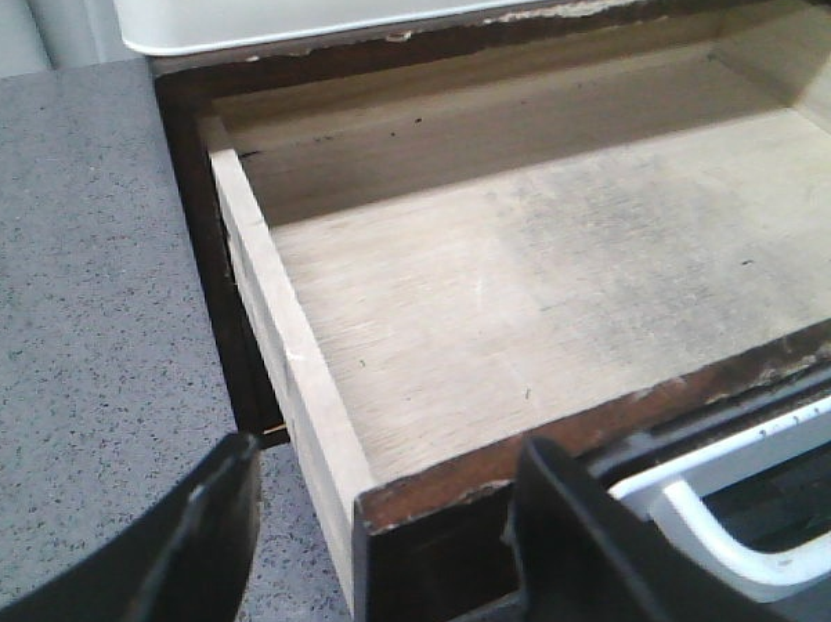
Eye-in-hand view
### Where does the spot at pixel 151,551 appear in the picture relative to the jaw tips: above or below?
below

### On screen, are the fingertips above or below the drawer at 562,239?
below

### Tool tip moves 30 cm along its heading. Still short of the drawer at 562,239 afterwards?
no

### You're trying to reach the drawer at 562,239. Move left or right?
right

